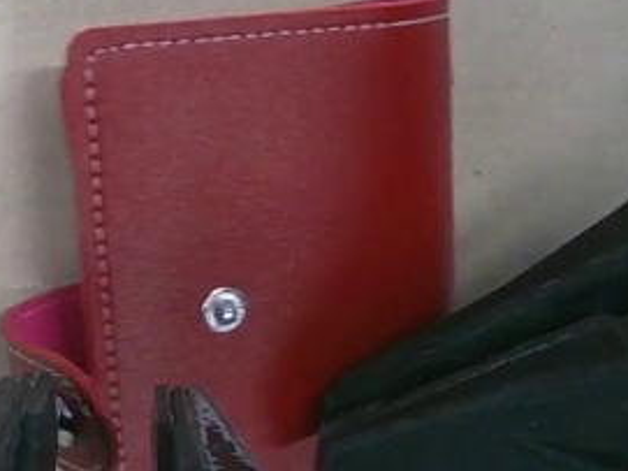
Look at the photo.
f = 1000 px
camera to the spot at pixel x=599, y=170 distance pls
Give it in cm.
24 cm.
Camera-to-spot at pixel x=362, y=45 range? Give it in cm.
18 cm.
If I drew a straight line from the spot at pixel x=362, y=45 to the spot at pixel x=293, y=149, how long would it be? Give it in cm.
2 cm.
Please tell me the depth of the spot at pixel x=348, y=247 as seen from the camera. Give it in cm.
19 cm.
